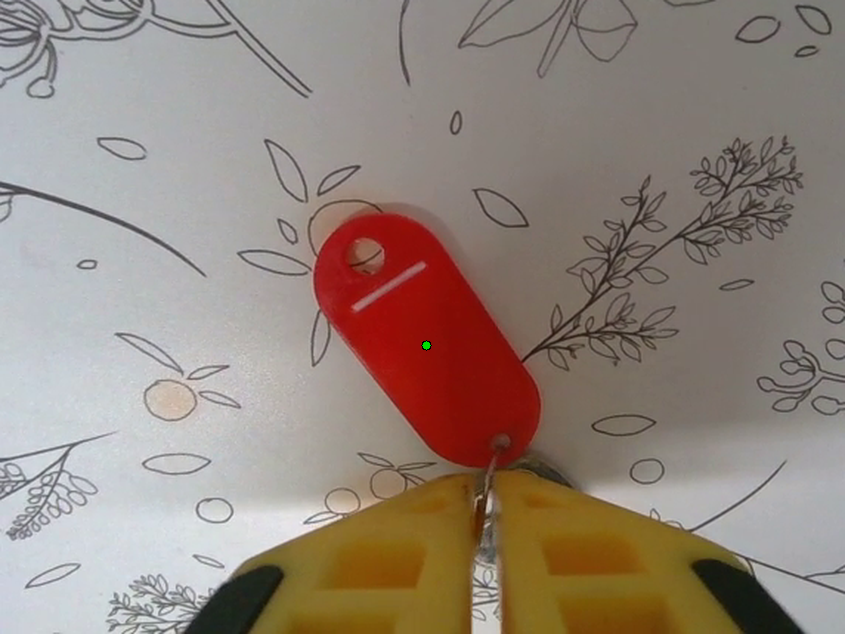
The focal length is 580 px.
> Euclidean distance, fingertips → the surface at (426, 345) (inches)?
The separation between the fingertips and the surface at (426, 345) measures 1.0 in.
